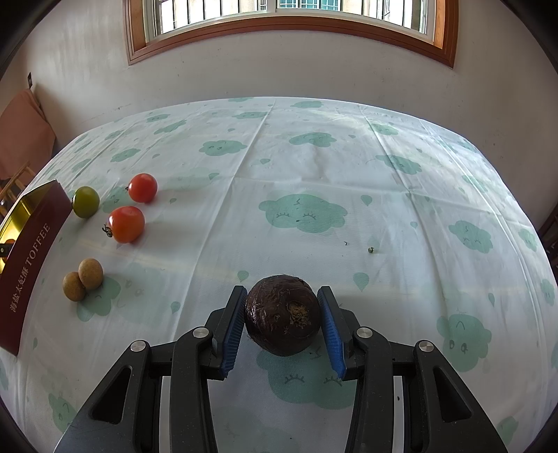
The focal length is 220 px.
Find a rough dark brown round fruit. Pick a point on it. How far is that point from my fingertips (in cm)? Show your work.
Where the fingertips would meet: at (281, 295), depth ≈ 12.9 cm
Rough dark brown round fruit: at (281, 308), depth ≈ 9.4 cm
Forward = object depth - fingertip depth = 9.4 - 12.9 = -3.5 cm
Right of the fingertips ≈ 0.0 cm
Down from the fingertips ≈ -0.3 cm
Distance = sqrt(forward^2 + right^2 + down^2) = sqrt((-3.5)^2 + 0.0^2 + (-0.3)^2) = 3.5 cm
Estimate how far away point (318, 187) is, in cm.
19.6
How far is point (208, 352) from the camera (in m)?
0.069
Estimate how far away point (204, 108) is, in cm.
38.5
